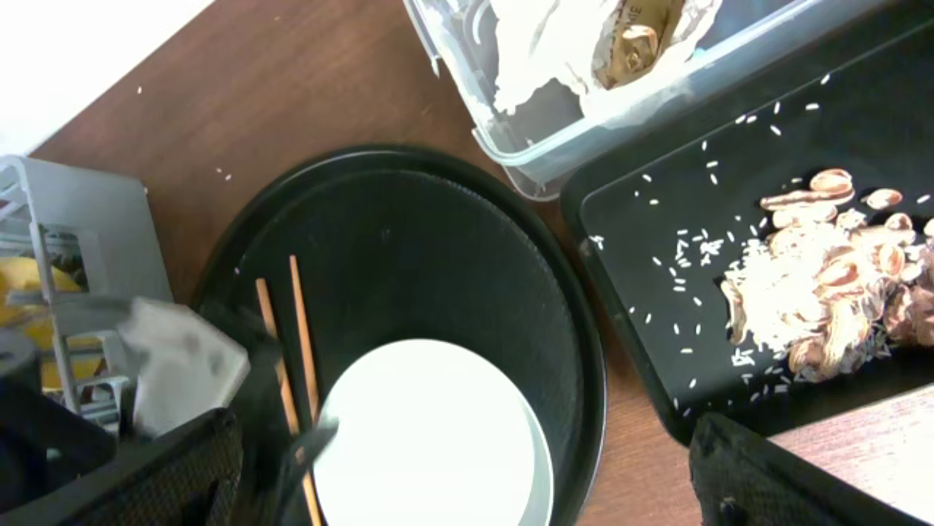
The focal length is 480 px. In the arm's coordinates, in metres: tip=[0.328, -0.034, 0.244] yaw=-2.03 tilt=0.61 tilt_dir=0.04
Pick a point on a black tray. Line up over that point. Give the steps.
Black tray: at (432, 262)
Going straight down, the gripper lands at: (576, 345)
Offset right in the picture: about -0.109 m
Offset up in the picture: about 0.060 m
Picture right, in the arm's axes = (cos(yaw), sin(yaw)) = (cos(-2.03), sin(-2.03)) = (-0.443, -0.896)
Picture up, in the arm's axes = (-sin(yaw), cos(yaw)) = (0.896, -0.443)
Move = offset right * picture right + offset up * picture up = -0.109 * (-0.443, -0.896) + 0.060 * (0.896, -0.443) = (0.102, 0.071) m
Target = tip + move = (0.328, -0.034) + (0.102, 0.071) = (0.430, 0.037) m
Distance to move = sqrt(0.102^2 + 0.071^2) = 0.124 m
Lined up already (within 0.02 m)? 0.124 >= 0.02, so no
